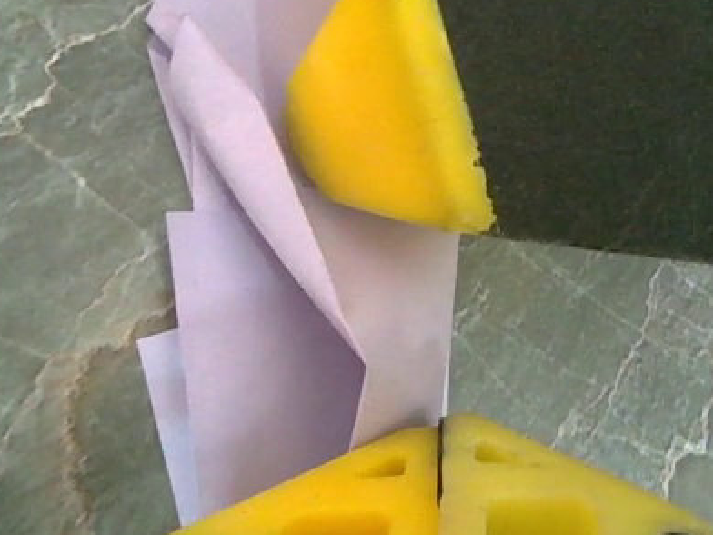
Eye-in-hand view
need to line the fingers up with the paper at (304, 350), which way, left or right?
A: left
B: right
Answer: A
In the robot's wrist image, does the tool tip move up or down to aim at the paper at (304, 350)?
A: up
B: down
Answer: A
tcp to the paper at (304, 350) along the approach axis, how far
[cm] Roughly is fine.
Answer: 1 centimeter
